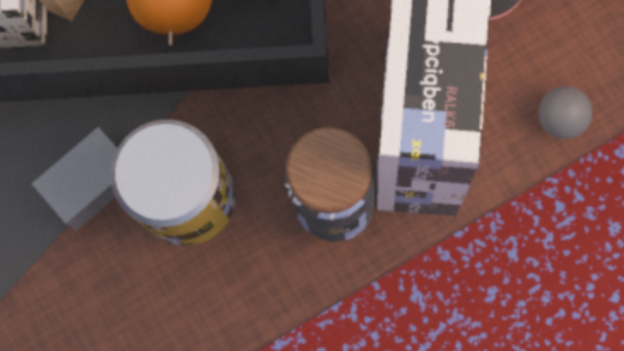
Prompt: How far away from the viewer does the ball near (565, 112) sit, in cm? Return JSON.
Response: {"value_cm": 90}

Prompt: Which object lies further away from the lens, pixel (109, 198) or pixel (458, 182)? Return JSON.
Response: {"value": "pixel (109, 198)"}

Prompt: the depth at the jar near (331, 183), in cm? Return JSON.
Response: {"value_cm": 79}

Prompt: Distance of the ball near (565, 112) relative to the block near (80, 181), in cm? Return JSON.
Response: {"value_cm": 36}

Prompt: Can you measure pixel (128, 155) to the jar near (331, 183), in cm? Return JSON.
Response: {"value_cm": 14}

